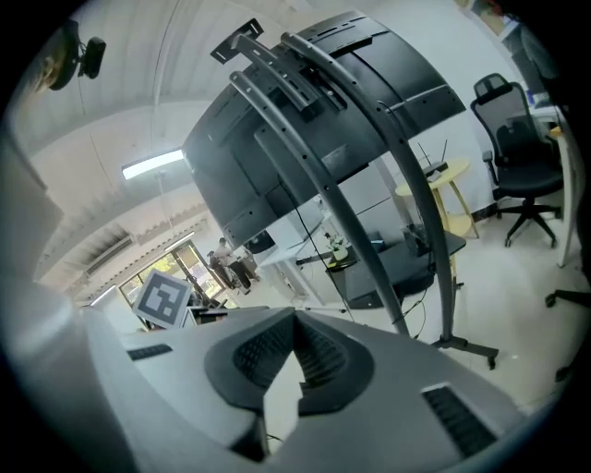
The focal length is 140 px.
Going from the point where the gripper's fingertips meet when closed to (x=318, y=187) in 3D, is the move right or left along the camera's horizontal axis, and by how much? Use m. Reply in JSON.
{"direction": "right", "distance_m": 0.064}

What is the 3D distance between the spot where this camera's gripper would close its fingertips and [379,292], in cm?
40.9

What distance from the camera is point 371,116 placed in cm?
25.5

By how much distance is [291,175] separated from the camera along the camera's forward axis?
44.0 centimetres

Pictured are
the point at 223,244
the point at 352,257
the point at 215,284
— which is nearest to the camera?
the point at 352,257

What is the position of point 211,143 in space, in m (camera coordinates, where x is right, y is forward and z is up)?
(-0.388, 0.518, 0.415)

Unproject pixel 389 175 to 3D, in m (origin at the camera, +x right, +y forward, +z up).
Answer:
(0.895, 1.130, 0.564)

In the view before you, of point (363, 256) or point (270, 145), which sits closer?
point (363, 256)

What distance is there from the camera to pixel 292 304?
1.891m

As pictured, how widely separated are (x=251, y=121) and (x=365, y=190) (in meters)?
0.993

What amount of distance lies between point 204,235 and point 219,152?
16.468 ft

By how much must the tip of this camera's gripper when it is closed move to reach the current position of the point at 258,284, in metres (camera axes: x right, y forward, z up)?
(-0.990, 3.420, -1.282)

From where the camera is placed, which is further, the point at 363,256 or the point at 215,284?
the point at 215,284

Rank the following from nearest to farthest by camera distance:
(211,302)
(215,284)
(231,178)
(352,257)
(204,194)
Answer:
1. (231,178)
2. (204,194)
3. (352,257)
4. (211,302)
5. (215,284)

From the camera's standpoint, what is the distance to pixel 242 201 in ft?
1.811

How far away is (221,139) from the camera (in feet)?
1.347

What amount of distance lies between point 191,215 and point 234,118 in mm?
4309

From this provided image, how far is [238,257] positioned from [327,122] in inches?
149.90

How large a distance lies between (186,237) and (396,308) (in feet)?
18.608

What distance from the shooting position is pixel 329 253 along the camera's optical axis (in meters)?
2.273

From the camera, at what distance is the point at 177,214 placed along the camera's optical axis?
3.260 m

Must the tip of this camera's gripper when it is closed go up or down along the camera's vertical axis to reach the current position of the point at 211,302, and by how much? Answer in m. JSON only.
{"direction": "down", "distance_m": 1.025}

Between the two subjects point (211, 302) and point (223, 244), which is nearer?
point (211, 302)

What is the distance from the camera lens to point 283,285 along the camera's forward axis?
67.90 inches

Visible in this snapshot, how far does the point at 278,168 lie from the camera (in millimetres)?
448

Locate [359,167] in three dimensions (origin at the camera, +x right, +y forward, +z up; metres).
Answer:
(0.192, 0.373, 0.199)

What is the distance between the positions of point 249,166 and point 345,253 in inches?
36.48
